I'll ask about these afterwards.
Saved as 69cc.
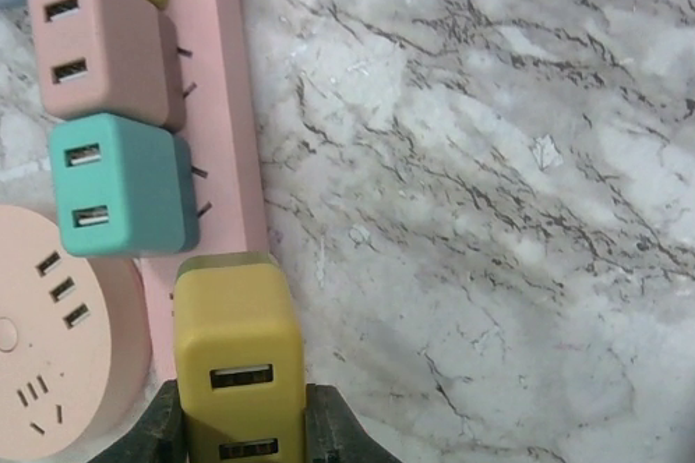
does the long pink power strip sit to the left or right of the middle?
Left
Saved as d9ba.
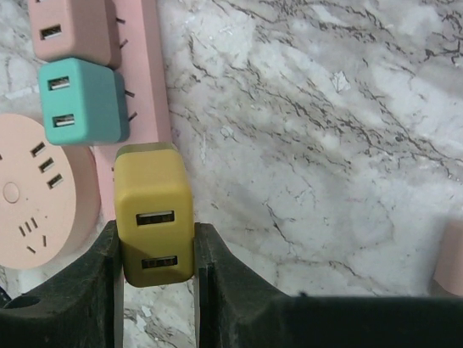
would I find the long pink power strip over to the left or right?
Left
